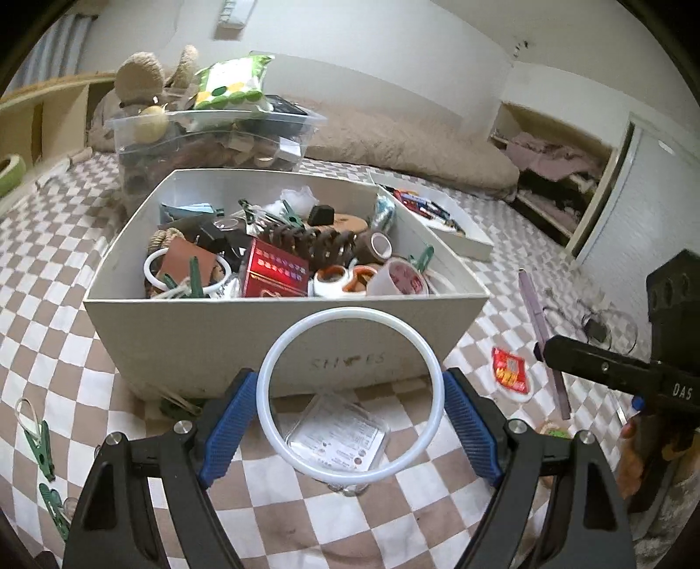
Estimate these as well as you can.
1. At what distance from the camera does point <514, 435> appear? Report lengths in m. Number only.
0.063
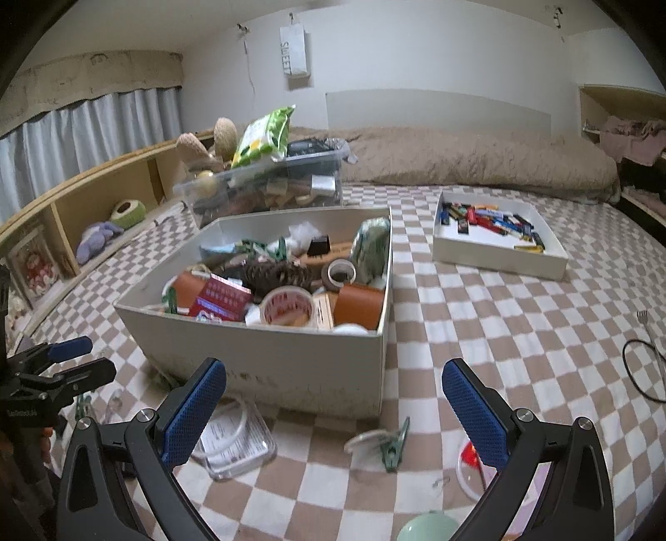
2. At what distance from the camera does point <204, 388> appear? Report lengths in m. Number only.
0.084
